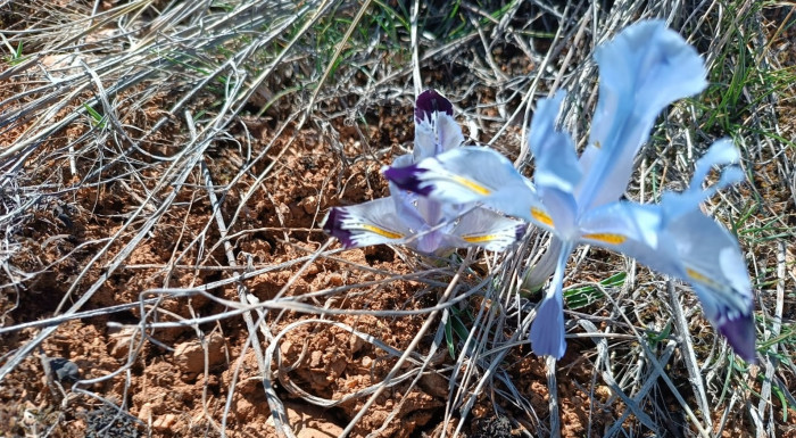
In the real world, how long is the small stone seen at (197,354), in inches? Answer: Judging from the image, the small stone seen at (197,354) is about 0.4 in long.
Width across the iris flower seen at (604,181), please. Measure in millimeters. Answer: The real-world width of the iris flower seen at (604,181) is close to 64 mm.
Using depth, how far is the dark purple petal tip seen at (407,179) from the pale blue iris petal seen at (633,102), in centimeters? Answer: Taking depth into account, the dark purple petal tip seen at (407,179) and the pale blue iris petal seen at (633,102) are 4.1 cm apart.
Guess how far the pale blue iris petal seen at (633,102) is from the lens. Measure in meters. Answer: From the viewpoint of this photo, the pale blue iris petal seen at (633,102) is 0.183 m away.
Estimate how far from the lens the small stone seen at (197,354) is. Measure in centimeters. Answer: The range from the camera to the small stone seen at (197,354) is 21.8 cm.
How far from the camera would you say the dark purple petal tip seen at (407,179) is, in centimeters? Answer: The dark purple petal tip seen at (407,179) sits 19.0 cm from the camera.
